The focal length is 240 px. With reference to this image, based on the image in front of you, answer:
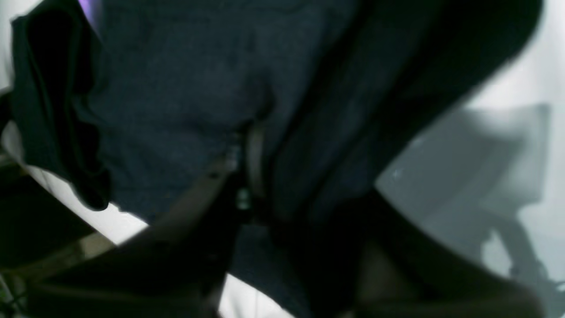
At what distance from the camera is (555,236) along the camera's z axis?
76mm

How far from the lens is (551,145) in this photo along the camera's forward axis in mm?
69

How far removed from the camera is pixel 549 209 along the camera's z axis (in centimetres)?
7.5

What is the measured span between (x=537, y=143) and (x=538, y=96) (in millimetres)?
14

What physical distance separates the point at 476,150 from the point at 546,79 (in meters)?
0.026

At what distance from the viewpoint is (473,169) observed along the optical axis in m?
0.084

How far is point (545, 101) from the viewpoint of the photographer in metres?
0.068

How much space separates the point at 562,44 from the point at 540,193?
4.4 centimetres

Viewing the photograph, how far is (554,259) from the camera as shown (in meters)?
0.078

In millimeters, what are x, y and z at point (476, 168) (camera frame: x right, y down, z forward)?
(67, 3, 83)

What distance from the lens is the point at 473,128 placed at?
0.079 metres

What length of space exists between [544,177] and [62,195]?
49.2 cm

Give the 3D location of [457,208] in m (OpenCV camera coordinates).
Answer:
(0.065, 0.018, 0.090)

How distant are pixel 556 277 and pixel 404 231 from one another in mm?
67

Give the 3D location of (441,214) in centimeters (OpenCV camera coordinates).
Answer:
(5.9, 2.1, 9.0)

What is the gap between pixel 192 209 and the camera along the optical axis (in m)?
0.069

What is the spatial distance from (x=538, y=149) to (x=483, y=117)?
1.8 centimetres

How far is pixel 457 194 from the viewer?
89 mm
